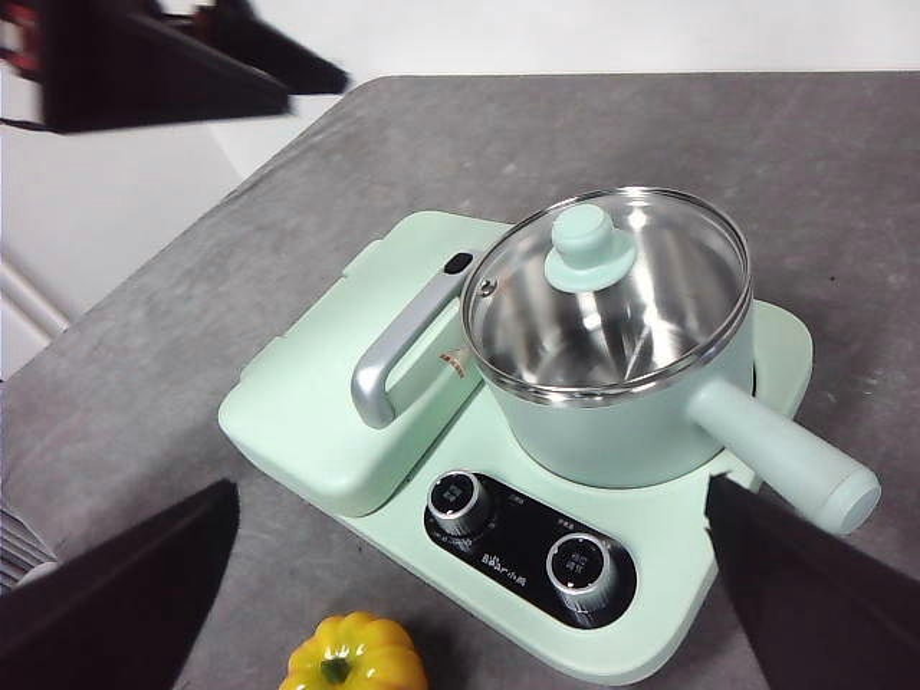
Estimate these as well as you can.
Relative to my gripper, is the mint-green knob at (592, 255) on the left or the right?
right
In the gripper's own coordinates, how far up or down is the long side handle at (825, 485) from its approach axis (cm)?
down: 7.6cm
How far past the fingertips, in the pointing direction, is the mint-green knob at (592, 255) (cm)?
21.4cm
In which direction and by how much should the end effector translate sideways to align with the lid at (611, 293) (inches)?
right: 2.8in
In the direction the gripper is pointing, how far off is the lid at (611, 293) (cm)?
21.0cm
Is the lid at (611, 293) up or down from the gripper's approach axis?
down
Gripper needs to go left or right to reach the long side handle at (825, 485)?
right
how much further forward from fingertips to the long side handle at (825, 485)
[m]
0.120m
